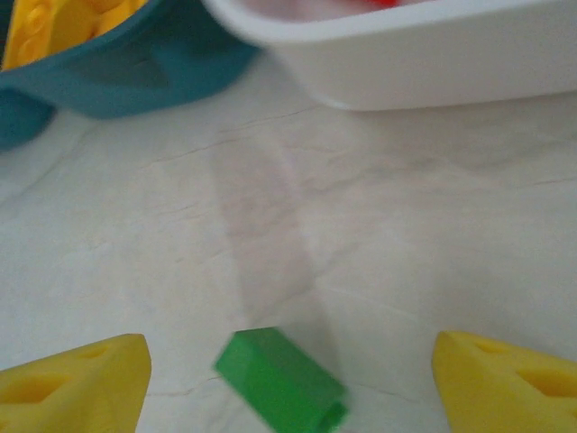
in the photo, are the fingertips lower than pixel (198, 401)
No.
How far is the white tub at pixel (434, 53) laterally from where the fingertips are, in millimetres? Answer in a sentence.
To be in line with the white tub, the fingertips should slide 38 mm right.
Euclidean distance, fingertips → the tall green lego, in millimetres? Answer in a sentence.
The gap between the jaw tips and the tall green lego is about 27 mm.
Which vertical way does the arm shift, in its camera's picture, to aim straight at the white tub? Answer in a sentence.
Going by the hand-eye camera, the hand must shift toward the white tub up.
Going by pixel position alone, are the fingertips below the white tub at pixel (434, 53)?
Yes.
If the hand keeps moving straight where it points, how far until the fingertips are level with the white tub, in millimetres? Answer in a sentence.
The white tub lies ahead of the gripper tips, along the gripper axis, by 36 mm.
